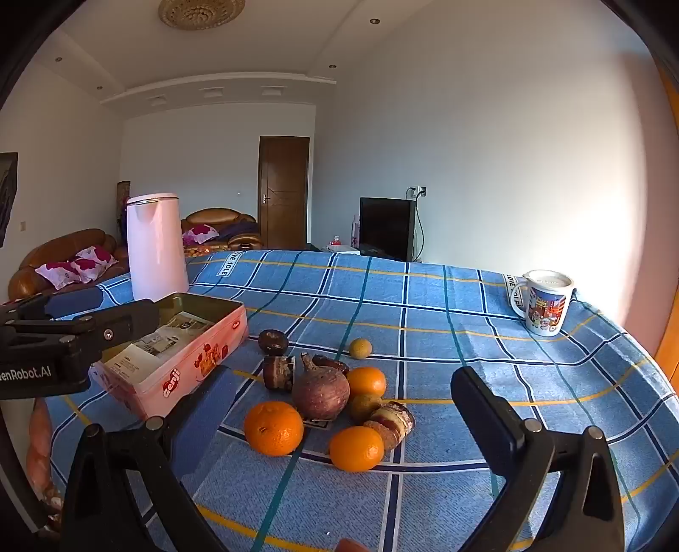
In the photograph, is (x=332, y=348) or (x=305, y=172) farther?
(x=305, y=172)

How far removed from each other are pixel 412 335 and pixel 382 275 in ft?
0.572

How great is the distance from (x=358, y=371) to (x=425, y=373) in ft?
0.299

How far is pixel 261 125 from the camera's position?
364.8cm

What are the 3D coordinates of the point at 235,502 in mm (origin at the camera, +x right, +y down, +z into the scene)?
(-73, 143, 124)

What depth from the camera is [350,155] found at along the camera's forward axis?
279.0 centimetres

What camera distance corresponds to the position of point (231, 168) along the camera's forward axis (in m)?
3.728

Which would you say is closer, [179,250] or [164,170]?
[179,250]

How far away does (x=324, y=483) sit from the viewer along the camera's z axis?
0.491 ft

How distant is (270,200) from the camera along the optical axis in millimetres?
4212

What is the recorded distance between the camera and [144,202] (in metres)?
0.368

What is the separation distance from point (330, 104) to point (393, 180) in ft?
7.545

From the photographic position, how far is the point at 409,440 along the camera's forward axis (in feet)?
0.623

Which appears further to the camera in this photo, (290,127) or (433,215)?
(290,127)

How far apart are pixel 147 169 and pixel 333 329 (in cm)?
471.9

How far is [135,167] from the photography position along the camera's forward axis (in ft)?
9.726

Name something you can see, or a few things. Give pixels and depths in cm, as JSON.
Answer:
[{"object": "small yellow-green fruit", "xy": [360, 347], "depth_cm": 30.5}, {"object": "pink tin box", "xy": [183, 370], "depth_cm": 21.6}, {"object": "printed mug", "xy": [545, 304], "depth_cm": 33.6}, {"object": "reddish-brown pomegranate", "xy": [321, 393], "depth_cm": 19.8}, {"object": "pink kettle", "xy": [156, 246], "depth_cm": 40.9}]

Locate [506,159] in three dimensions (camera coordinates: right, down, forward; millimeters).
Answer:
(847, -690, 1028)
